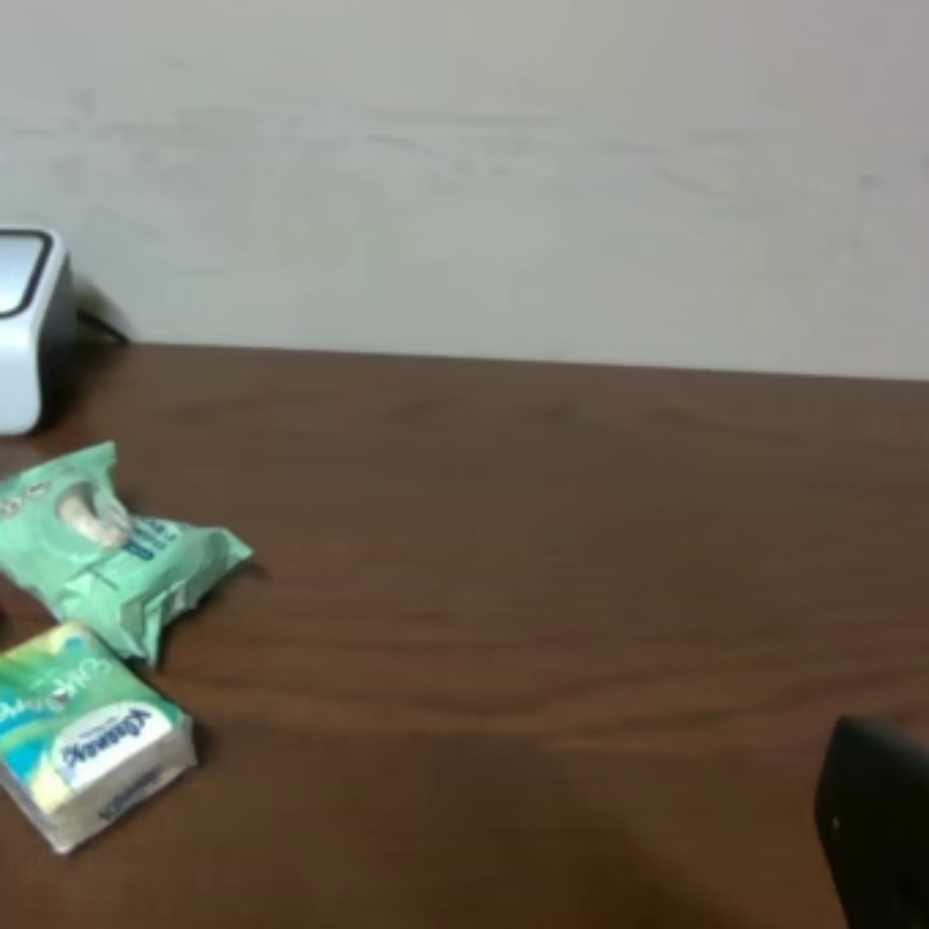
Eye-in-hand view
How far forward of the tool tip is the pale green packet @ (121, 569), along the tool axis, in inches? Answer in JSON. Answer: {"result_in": 8.7}
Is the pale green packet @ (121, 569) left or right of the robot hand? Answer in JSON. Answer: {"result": "left"}
